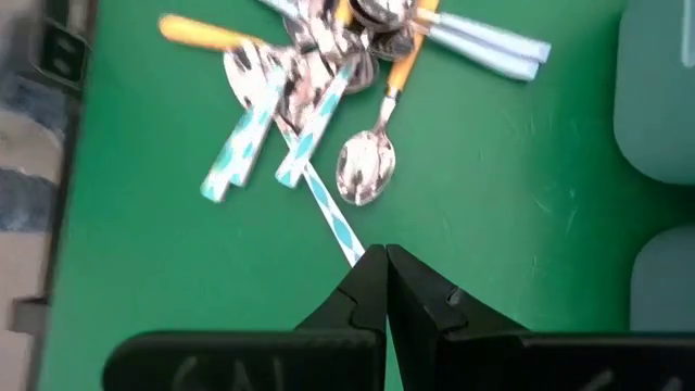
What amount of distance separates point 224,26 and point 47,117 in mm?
171

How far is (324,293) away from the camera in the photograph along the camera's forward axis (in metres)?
0.272

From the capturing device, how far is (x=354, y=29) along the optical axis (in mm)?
274

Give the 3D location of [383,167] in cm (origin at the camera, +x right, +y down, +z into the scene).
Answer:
(2.5, -2.4, 26.4)

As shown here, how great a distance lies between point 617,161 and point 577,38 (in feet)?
0.327

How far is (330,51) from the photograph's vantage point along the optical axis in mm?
270

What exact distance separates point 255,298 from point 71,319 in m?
0.161

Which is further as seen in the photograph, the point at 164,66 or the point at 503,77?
the point at 164,66

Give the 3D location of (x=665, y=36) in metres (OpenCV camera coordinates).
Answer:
(0.182, -0.094, 0.202)

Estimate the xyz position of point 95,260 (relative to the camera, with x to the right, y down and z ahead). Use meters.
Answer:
(-0.215, 0.051, 0.293)

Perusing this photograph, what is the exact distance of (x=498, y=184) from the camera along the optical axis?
0.266 metres

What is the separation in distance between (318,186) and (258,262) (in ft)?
0.254

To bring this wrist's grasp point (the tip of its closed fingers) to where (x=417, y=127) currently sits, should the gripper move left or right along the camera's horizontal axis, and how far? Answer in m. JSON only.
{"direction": "right", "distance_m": 0.042}

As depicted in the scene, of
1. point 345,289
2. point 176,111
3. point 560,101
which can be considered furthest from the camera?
point 176,111

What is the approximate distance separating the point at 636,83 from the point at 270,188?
265 mm

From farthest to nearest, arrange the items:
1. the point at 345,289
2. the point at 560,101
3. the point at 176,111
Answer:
the point at 176,111 → the point at 560,101 → the point at 345,289

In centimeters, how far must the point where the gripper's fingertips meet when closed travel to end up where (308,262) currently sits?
17.4

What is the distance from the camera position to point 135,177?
295mm

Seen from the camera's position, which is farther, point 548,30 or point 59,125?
point 59,125

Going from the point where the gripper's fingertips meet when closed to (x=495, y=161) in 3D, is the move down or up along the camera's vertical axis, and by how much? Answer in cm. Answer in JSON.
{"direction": "up", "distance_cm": 4.8}

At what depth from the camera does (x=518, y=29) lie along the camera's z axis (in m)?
0.274

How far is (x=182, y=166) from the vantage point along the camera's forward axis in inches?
11.47

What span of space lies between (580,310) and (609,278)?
0.031 meters

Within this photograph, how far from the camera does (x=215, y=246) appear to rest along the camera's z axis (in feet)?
0.929

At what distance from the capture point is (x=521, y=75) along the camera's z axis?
0.873 ft

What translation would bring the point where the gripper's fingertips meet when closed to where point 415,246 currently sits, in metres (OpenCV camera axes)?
(0.039, 0.017, 0.159)

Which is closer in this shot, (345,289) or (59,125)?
(345,289)
